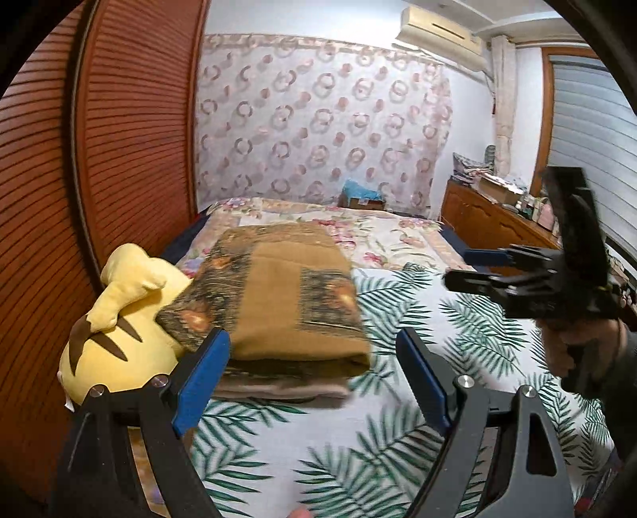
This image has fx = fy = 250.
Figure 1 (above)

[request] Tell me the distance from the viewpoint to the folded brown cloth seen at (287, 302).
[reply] 22.0 cm
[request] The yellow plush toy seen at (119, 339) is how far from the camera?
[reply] 30.1 cm
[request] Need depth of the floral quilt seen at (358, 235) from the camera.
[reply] 119.2 cm
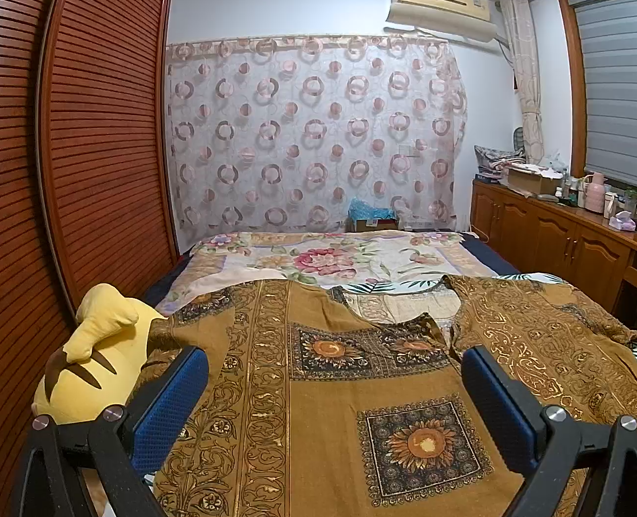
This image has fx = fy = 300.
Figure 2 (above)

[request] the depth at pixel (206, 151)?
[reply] 206.6 cm
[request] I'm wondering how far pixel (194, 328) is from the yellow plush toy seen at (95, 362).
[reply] 29.5 cm
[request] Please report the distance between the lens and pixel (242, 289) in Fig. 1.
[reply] 23.8 cm
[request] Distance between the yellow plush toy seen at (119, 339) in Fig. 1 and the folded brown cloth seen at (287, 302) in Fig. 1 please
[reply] 32.0 cm
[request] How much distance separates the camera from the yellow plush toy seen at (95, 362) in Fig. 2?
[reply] 41.9 cm
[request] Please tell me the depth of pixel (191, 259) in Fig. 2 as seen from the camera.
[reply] 127.6 cm
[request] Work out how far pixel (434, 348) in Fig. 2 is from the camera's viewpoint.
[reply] 32.6 cm
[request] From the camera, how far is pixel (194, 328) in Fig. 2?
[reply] 33.3 cm
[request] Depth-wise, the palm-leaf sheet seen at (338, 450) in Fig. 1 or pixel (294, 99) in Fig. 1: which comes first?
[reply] the palm-leaf sheet seen at (338, 450) in Fig. 1
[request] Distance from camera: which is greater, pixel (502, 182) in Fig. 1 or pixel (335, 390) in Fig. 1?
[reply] pixel (502, 182) in Fig. 1
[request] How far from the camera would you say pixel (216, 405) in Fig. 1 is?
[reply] 18.0 cm
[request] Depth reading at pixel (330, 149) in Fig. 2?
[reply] 211.0 cm
